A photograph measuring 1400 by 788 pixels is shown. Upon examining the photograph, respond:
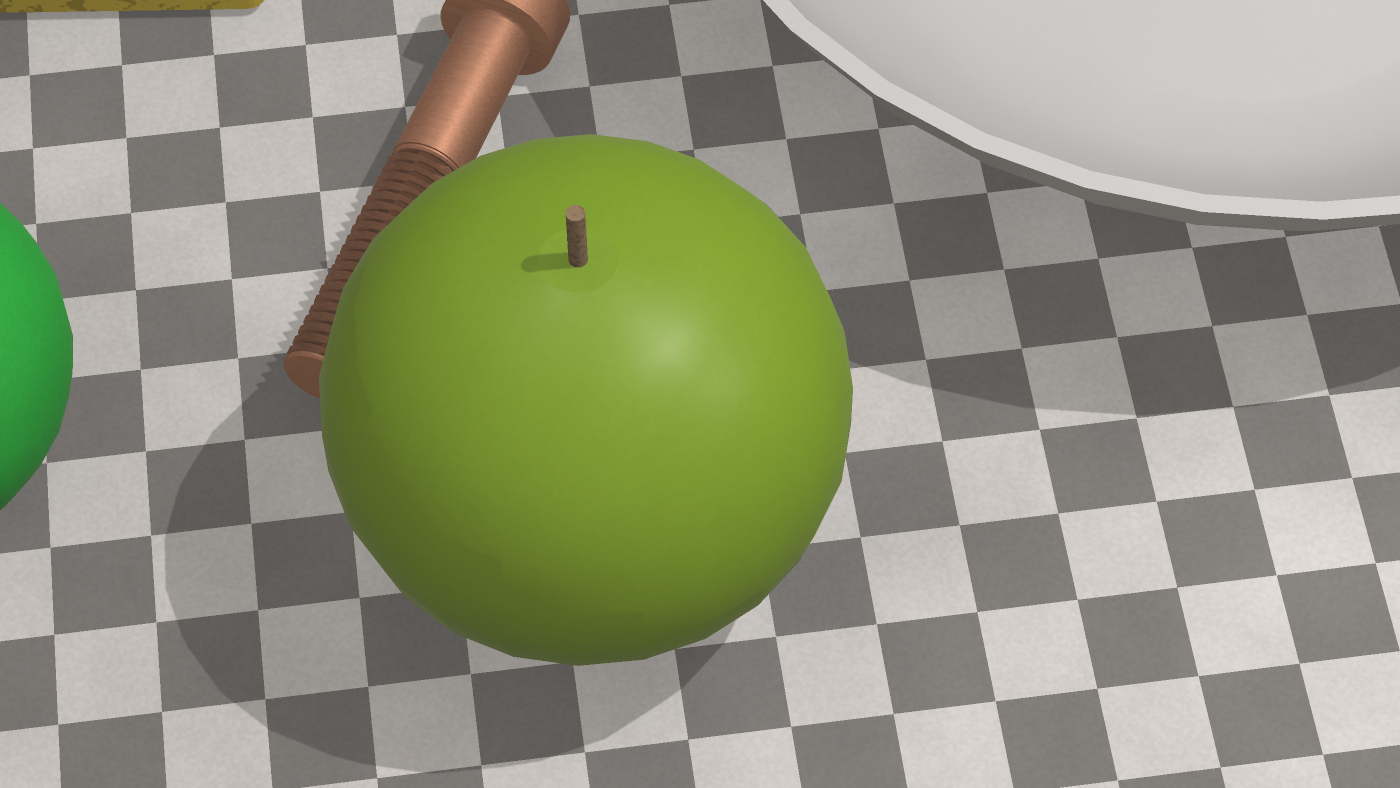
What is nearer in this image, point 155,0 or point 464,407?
point 464,407

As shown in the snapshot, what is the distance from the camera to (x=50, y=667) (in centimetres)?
50.5

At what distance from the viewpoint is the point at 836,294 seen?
1.768ft

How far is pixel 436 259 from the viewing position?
1.530 ft

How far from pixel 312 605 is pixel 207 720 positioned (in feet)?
0.075

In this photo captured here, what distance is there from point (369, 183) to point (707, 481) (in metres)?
0.114

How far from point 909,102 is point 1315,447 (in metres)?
0.081

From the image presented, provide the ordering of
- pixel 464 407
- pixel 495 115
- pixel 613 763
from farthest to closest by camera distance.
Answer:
pixel 495 115
pixel 613 763
pixel 464 407

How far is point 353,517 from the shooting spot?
47.9 cm

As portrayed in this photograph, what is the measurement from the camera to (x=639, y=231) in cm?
46.5

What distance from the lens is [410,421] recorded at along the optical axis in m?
0.461

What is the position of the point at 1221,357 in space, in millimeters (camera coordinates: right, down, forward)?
(77, -5, 532)

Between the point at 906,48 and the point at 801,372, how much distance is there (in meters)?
0.093

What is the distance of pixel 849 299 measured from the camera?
0.538 m

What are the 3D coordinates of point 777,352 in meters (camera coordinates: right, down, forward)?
(0.010, -0.005, 0.465)

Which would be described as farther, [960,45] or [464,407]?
[960,45]

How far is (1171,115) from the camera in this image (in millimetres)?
551

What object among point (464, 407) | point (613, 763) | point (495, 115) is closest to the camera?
point (464, 407)

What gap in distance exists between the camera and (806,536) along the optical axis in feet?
1.574

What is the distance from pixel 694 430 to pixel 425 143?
0.098 meters

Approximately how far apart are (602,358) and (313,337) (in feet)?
0.253

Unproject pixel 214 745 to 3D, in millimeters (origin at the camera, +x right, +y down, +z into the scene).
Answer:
(-67, 49, 498)
